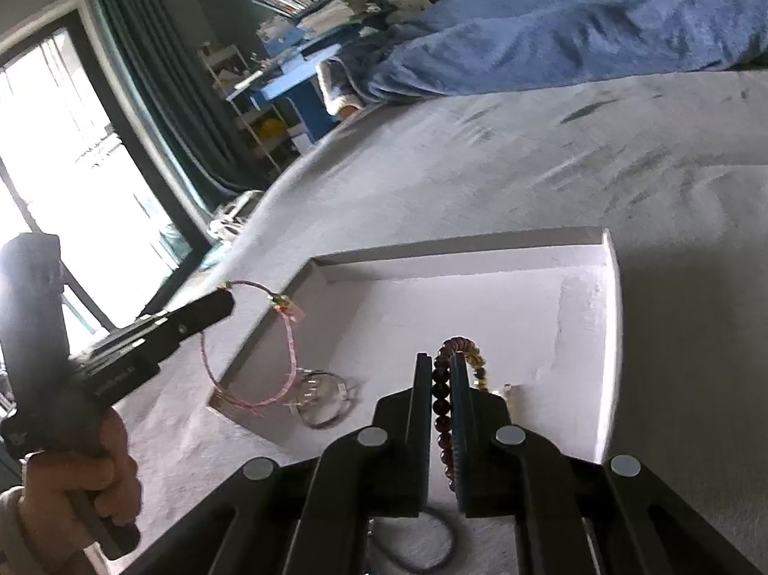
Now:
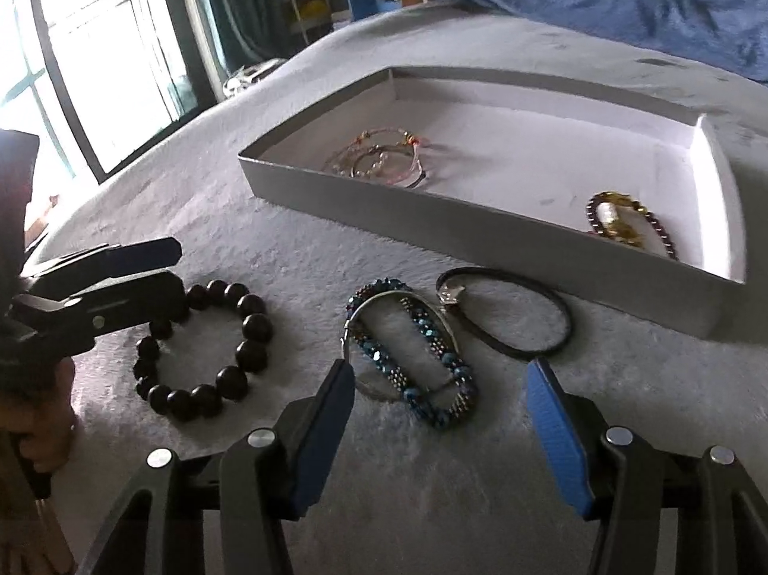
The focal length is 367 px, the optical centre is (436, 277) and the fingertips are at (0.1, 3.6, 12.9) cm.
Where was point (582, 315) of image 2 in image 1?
[466, 533]
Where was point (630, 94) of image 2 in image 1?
[530, 233]
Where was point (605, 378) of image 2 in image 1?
out of view
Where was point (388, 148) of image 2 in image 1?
[318, 370]
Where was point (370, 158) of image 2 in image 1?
[306, 383]
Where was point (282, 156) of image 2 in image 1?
[243, 384]
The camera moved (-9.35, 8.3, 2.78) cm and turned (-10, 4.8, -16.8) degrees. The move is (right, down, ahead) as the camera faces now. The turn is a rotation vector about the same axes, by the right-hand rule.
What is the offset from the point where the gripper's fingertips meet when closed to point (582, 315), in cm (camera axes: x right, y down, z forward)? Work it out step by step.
Same point in image 1: (466, 533)
Lens distortion: too large to triangulate
Estimated depth ≈ 14.5 cm
Right of the camera ≈ 6.1 cm
Down from the camera ≈ 1.6 cm
From the fingertips = (right, down, depth) − fingertips = (6.1, 1.6, 14.5) − (0.1, 3.6, 12.9) = (6.0, -2.0, 1.6) cm
Between the fingers? no
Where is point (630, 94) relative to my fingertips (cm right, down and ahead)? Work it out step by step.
Same point in image 1: (530, 233)
Lens distortion: too large to triangulate
Estimated depth ≈ 22.9 cm
Right of the camera ≈ 15.1 cm
Down from the camera ≈ -14.3 cm
From the fingertips = (right, down, depth) − fingertips = (15.1, -14.3, 22.9) − (0.1, 3.6, 12.9) = (15.0, -17.9, 10.0) cm
Between the fingers? no
